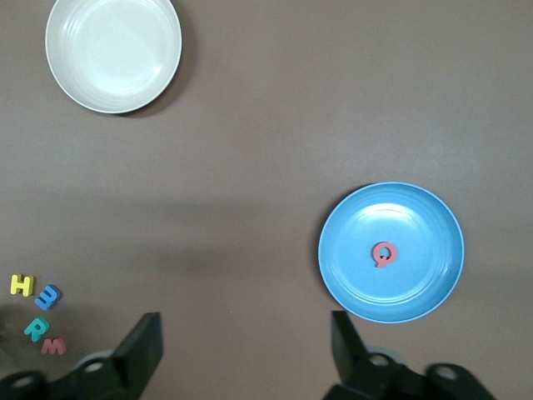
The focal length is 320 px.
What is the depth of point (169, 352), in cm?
49.7
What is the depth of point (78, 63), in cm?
47.2
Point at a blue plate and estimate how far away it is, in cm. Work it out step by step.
Pixel: (396, 281)
Edges: (340, 303), (442, 202)
Span in pixels = √((442 - 340)² + (303 - 202)²) = 144 px
Real span ≈ 19.8 cm
Depth = focal length × real span / span in pixels = 320 × 19.8 / 144 = 44.0 cm
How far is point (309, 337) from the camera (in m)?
0.481
